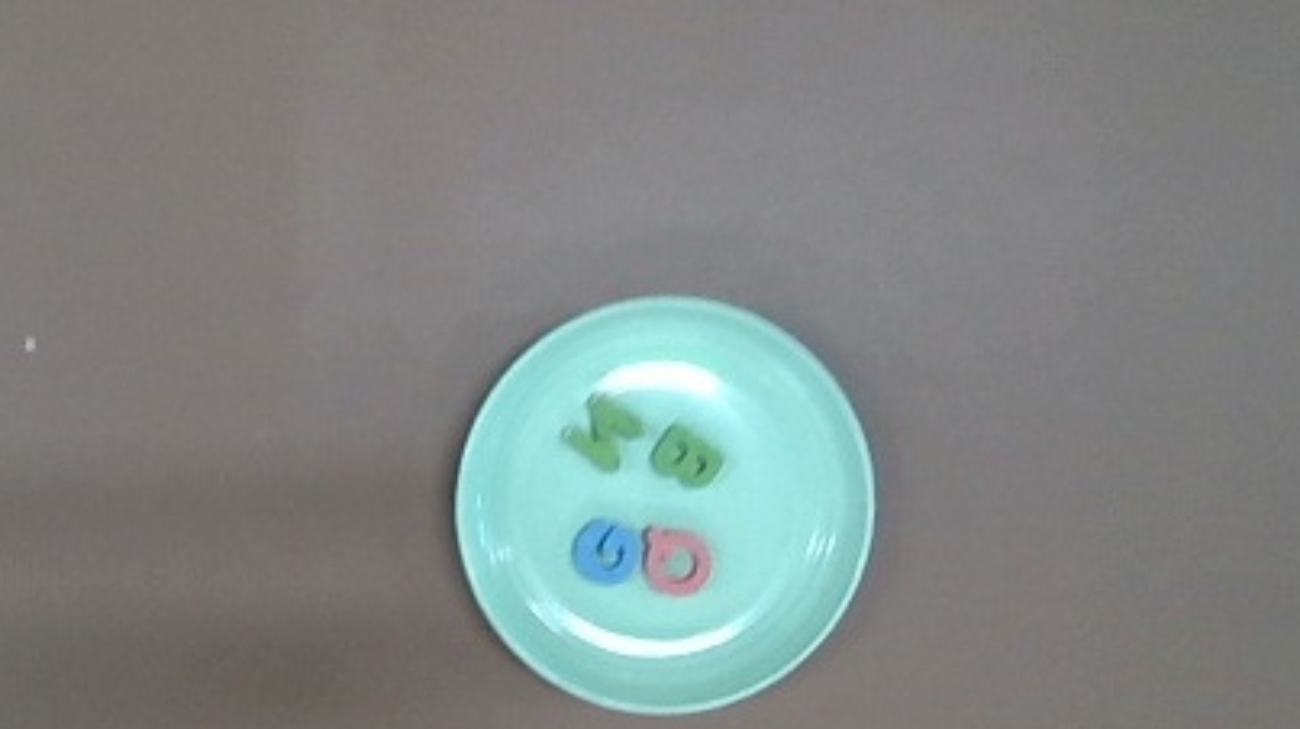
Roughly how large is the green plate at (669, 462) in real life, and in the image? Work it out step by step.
Real span ≈ 19.7 cm
Edge pixels: (456, 504), (872, 504)
Apparent span = 872 - 456 = 416 px
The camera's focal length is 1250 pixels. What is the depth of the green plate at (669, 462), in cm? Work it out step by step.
Depth = focal length * real span / apparent span = 1250 * 19.7 / 416 = 59.2 cm
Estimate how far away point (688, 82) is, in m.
0.602
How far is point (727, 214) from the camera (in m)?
0.606
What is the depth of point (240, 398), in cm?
61.2
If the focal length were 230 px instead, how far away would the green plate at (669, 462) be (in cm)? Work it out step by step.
Depth = focal length * real span / apparent span = 230 * 19.7 / 416 = 10.9 cm
